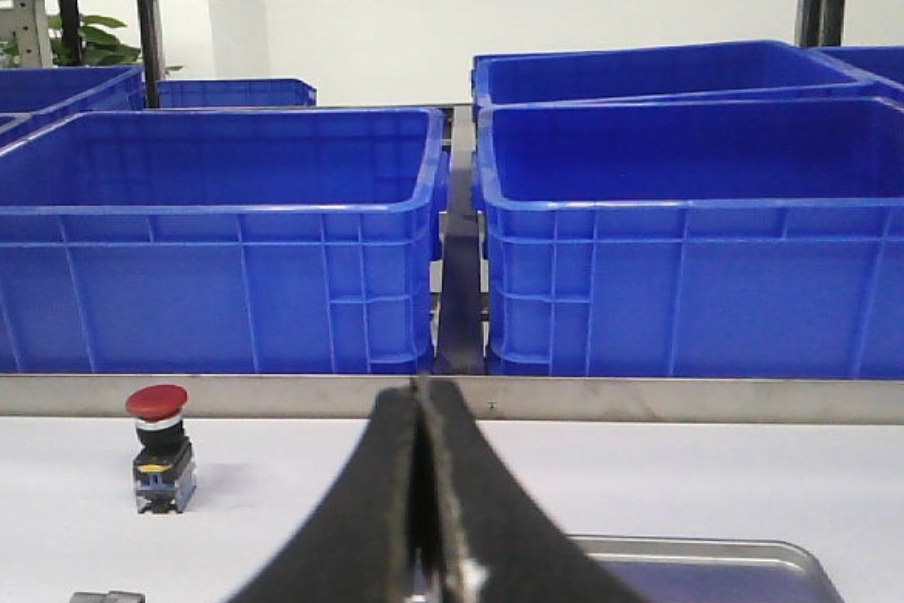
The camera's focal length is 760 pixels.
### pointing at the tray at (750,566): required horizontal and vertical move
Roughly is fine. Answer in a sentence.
Aiming the tool tip at the tray at (750,566) without moving forward requires 19cm right and 25cm down.

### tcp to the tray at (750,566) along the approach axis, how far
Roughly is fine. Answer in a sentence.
The gripper's remaining advance to be level with the tray at (750,566) is 24cm.

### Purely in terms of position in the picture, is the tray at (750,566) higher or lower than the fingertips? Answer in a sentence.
The tray at (750,566) is lower in the picture.

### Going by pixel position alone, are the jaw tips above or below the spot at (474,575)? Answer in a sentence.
In the frame, the jaw tips are above the spot at (474,575).

